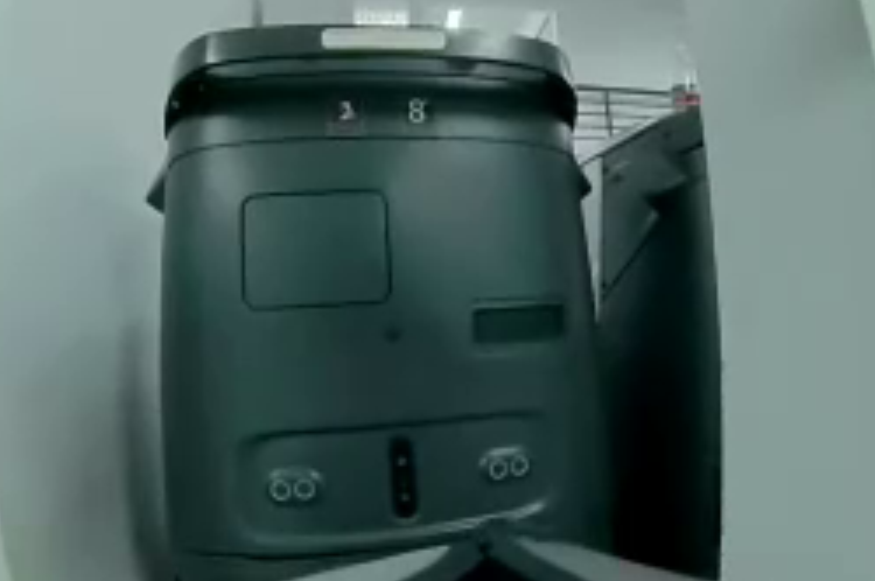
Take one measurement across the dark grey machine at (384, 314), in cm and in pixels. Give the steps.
Physical span ≈ 49.9 cm
Edges: (162, 320), (592, 309)
Span in the image = √((592 - 162)² + (320 - 309)²) = 430 px
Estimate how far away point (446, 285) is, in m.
0.564
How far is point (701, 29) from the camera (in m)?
0.534
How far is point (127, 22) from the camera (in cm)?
69.6
